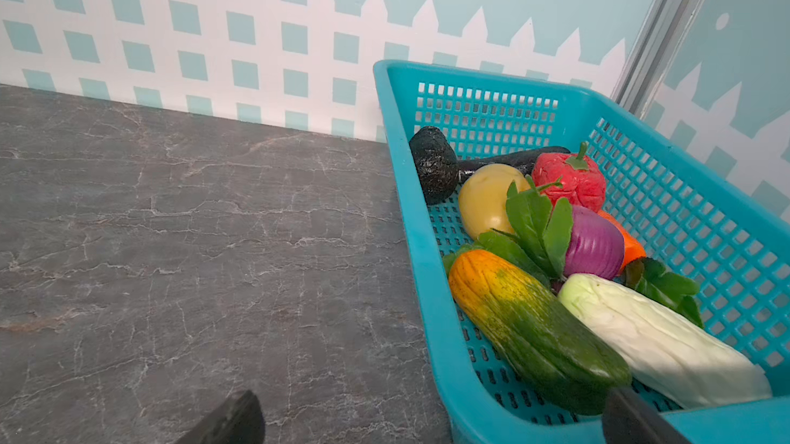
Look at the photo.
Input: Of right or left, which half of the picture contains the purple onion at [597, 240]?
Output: right
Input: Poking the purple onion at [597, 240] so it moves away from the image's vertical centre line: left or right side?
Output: left
